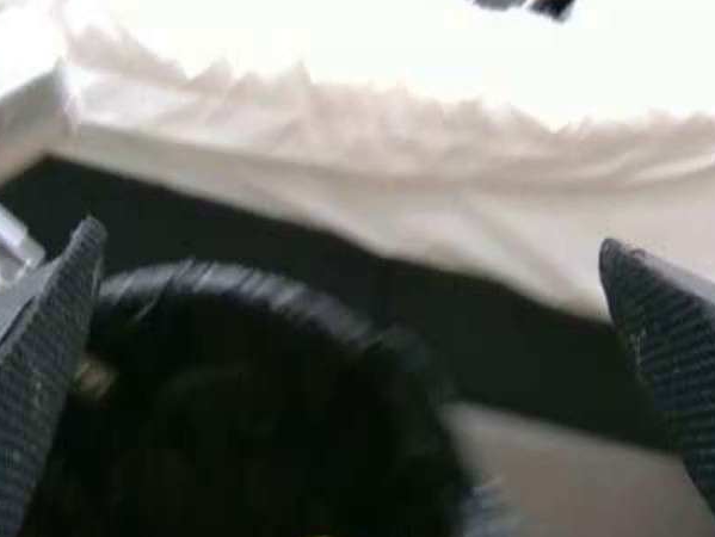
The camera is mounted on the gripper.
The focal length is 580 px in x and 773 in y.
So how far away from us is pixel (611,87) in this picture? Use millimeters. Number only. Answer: 643
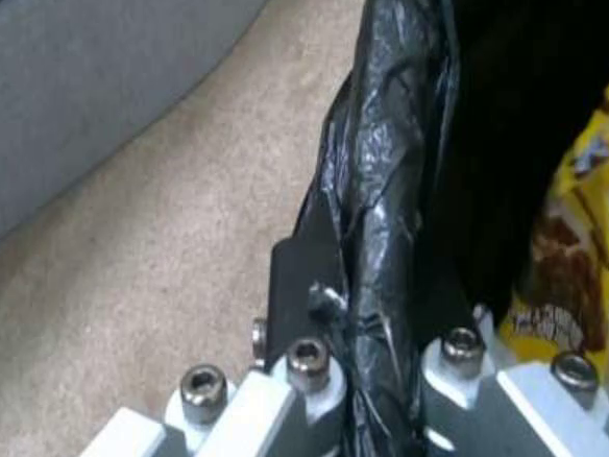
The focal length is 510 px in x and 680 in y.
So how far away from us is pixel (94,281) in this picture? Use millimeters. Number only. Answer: 479
